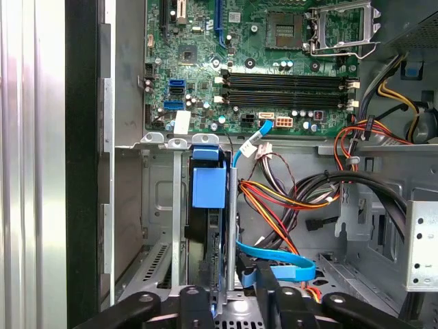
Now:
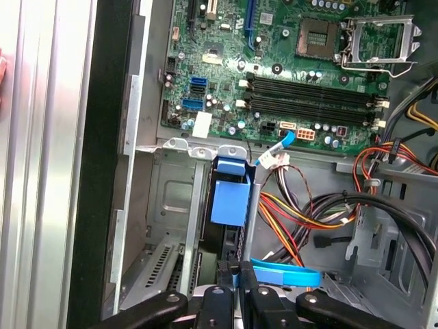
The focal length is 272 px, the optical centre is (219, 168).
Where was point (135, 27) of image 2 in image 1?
[102, 35]
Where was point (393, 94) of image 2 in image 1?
[363, 75]
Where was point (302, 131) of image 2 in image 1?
[280, 120]
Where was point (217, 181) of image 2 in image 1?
[195, 168]
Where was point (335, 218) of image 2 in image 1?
[322, 198]
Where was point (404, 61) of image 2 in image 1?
[368, 42]
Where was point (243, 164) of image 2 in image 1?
[217, 150]
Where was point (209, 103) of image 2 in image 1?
[188, 103]
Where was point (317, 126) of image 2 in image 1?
[294, 113]
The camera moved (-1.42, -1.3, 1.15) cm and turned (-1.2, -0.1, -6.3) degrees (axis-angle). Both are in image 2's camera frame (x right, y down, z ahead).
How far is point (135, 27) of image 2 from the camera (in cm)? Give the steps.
Same point in image 1: (102, 35)
Lens distortion: small
Without the rotation = (102, 35) rotated by (1.2, 0.1, 6.3) degrees = (117, 16)
Disparity in x = 117 - 135 = -18 px
Pixels from centre = 117 - 219 = -102 px
Depth = (focal length × move right - pixels from centre × move ahead) / disparity = (272 × (-1.42) - (-102) × 1.15) / (-18) = (-386.24 - (-117.3)) / (-18) = -268.94 / (-18) = 14.9 cm
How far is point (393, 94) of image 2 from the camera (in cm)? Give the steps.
Same point in image 1: (363, 75)
Lens distortion: small
Without the rotation = (363, 75) rotated by (1.2, 0.1, 6.3) degrees = (374, 85)
Disparity in x = 374 - 393 = -19 px
Pixels from centre = 374 - 219 = 155 px
Depth = (focal length × move right - pixels from centre × move ahead) / disparity = (272 × (-1.42) - 155 × 1.15) / (-19) = (-386.24 - 178.25) / (-19) = -564.49 / (-19) = 29.7 cm
